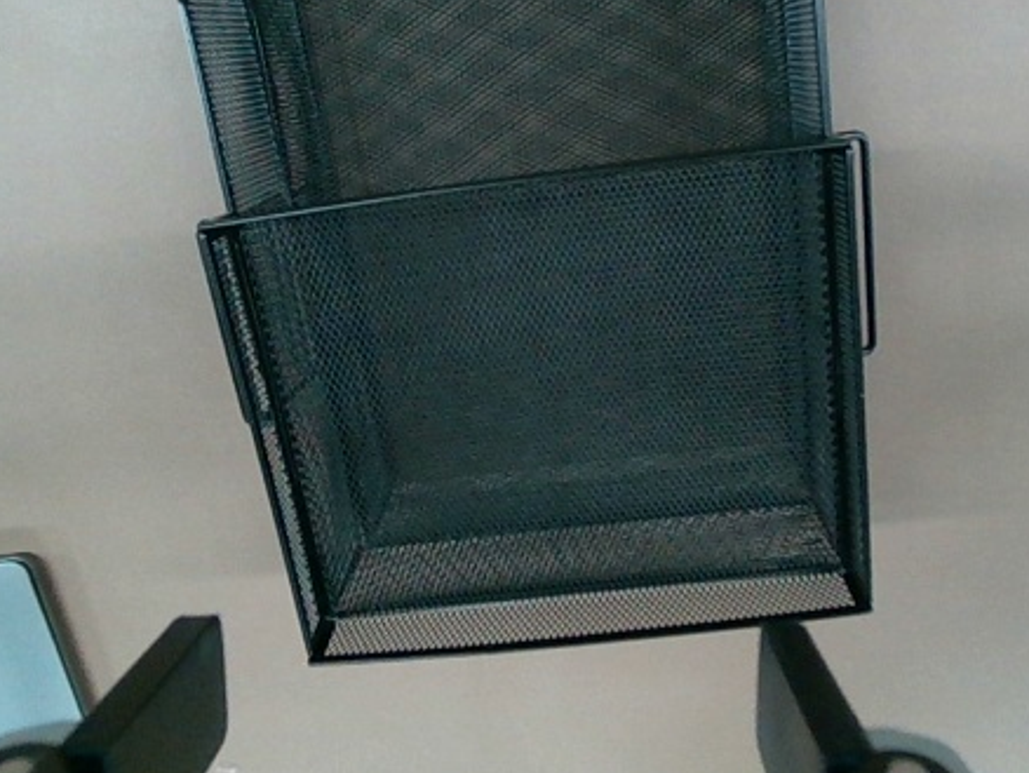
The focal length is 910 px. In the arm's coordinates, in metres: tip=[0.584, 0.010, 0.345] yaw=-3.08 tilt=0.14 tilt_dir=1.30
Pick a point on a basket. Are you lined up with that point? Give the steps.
Basket: at (536, 264)
Spot straight below the gripper: (563, 266)
Offset right in the image ≈ -0.015 m
Offset up in the image ≈ 0.002 m
Image right, in the arm's axes = (cos(yaw), sin(yaw)) = (cos(-3.08), sin(-3.08)) = (-0.998, -0.062)
Image up, in the arm's axes = (-sin(yaw), cos(yaw)) = (0.062, -0.998)
Move = offset right · image right + offset up · image up = -0.015 · (-0.998, -0.062) + 0.002 · (0.062, -0.998) = (0.015, -0.001) m
New position = tip + move = (0.584, 0.010) + (0.015, -0.001) = (0.599, 0.009) m
Distance to move = √(0.015² + (-0.001)²) = 0.015 m
Lined up (within 0.02 m)? 0.015 < 0.02, so yes
